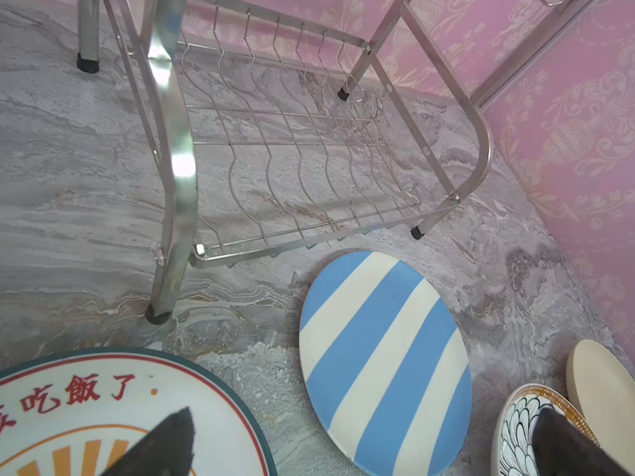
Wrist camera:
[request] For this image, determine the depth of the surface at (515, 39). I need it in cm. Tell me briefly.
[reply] 67.8cm, roughly.
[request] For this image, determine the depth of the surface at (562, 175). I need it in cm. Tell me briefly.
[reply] 68.8cm, roughly.
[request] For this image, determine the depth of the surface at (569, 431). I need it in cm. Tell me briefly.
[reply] 7.7cm, roughly.
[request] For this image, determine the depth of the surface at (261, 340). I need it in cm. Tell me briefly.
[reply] 29.7cm, roughly.
